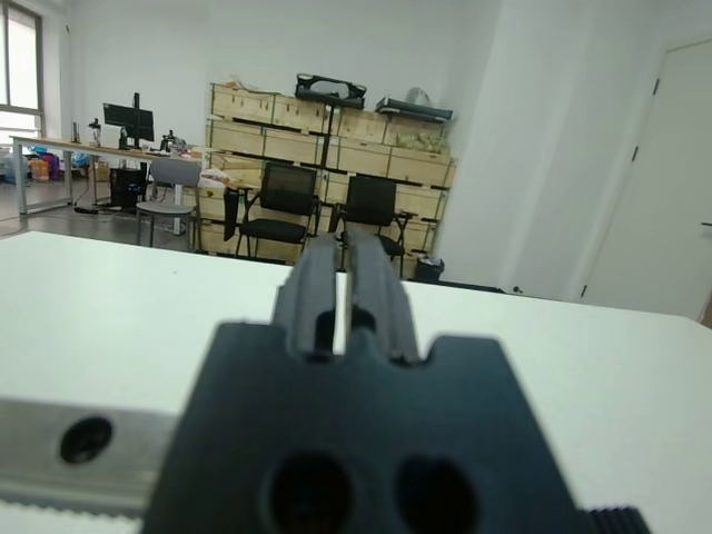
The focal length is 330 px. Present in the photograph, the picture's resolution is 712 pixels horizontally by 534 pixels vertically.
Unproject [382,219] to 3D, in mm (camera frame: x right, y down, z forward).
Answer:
(373, -400, 2678)

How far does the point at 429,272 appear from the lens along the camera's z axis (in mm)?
2644

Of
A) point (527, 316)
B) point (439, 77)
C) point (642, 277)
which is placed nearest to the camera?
point (527, 316)

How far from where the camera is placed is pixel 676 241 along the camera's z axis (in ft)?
6.270

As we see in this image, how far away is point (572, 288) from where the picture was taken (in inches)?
105.38

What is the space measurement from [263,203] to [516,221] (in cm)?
206.5

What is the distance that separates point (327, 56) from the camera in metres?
2.810

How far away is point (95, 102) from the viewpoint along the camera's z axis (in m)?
4.058

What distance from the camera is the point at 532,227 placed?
2.625m

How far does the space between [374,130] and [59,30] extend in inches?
164.91

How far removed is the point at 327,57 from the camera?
2812 mm

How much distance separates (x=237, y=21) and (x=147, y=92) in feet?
6.207

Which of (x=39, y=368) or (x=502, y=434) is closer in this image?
(x=502, y=434)

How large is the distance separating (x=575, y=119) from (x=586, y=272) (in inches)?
45.69

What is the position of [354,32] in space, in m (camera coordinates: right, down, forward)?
(0.151, -2.005, 2.780)

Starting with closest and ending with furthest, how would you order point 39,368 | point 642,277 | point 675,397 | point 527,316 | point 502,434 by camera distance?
point 502,434 < point 39,368 < point 675,397 < point 527,316 < point 642,277

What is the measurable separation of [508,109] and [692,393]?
8.314 feet

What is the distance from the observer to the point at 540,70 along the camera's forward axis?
90.95 inches

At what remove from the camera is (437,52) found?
2.846 metres

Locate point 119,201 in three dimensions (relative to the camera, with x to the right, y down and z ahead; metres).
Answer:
(-2.418, -0.745, 3.653)

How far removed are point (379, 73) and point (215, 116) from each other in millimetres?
1472

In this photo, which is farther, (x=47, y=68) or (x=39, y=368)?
(x=47, y=68)

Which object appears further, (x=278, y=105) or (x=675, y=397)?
(x=278, y=105)
